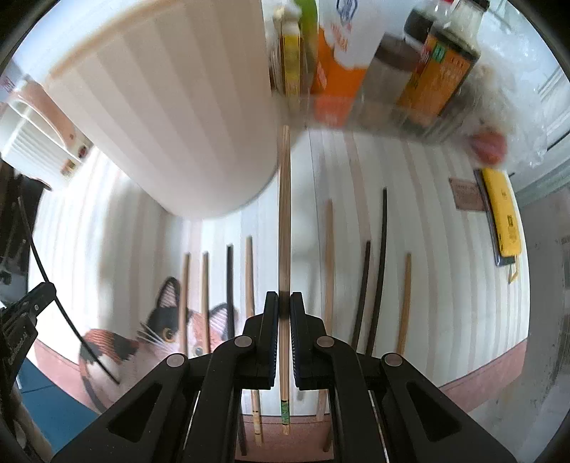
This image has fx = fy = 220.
Of the point at [149, 272] and the point at [142, 172], the one nearer the lens is the point at [142, 172].
In the comparison between the wooden chopstick at [284, 221] and the point at [420, 297], the closer to the camera is the wooden chopstick at [284, 221].
The camera's distance to the cream ribbed container at [171, 118] comes out to 10.3 centimetres.
Between the point at [119, 352] and the wooden chopstick at [284, 221], the distance is 27.6 centimetres.
Looking at the point at [244, 383] and the point at [195, 198], the one further back is the point at [195, 198].
The distance from the cream ribbed container at [171, 118] to the point at [142, 172] is 6.3 centimetres.
Along the camera's viewing axis, the point at [119, 352] is 20.1 centimetres out.
